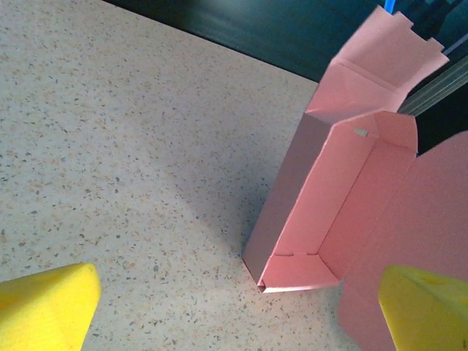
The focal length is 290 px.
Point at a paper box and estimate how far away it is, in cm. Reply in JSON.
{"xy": [352, 153], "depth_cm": 26.3}
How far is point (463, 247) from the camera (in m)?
0.19
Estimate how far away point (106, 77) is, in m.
0.30
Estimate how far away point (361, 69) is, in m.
0.20
